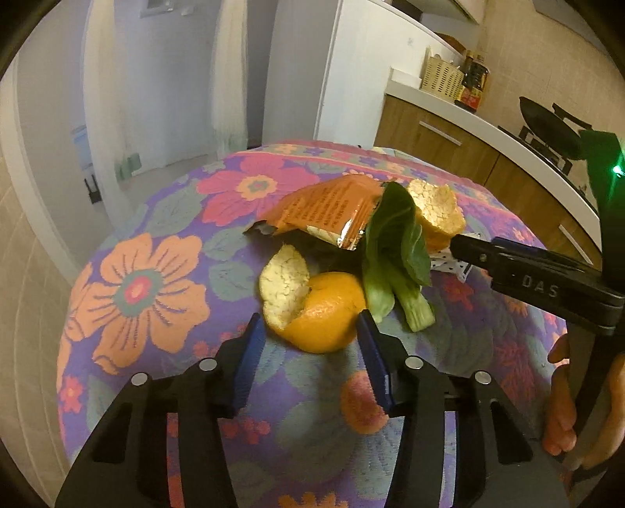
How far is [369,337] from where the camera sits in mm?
97

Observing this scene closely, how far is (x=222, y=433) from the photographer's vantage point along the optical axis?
0.091m

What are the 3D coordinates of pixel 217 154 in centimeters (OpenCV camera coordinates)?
(-35.0, -38.2, 78.0)

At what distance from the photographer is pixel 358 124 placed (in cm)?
64.1

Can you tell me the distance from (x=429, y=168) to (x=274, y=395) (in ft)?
1.196

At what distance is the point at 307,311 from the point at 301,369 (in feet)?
0.117

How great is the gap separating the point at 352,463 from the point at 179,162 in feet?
5.911

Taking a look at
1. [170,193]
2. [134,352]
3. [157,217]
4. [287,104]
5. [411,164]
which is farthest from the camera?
[287,104]

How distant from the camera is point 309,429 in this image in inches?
3.88

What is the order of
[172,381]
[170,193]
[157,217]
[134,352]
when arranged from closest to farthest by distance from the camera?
1. [172,381]
2. [134,352]
3. [157,217]
4. [170,193]

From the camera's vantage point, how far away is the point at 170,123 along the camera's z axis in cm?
127.3

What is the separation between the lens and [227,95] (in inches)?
25.01

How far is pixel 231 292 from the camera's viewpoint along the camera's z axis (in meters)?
0.148

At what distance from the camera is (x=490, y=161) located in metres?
0.440

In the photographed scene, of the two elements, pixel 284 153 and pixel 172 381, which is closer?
pixel 172 381

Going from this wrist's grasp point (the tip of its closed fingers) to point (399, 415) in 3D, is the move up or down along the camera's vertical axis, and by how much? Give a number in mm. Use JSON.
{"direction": "down", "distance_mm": 19}

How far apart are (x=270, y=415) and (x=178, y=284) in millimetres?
104

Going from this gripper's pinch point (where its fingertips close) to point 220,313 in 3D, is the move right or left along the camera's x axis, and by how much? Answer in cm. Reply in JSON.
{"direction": "left", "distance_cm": 5.6}

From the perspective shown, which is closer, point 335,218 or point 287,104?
point 335,218

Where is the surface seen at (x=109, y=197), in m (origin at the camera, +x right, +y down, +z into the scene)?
(-0.704, -0.210, 0.596)

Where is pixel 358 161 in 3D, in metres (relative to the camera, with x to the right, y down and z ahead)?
(0.060, -0.127, 0.296)

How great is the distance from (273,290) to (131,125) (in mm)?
1817

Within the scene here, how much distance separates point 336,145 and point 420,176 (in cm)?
13.0

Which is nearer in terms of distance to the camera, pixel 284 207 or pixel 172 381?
pixel 172 381

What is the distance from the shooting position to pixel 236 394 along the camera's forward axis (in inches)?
2.66

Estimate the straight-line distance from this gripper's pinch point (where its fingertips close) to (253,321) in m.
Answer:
0.036

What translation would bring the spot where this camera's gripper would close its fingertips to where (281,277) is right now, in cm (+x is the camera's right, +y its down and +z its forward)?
(-1.9, -2.3, 1.8)
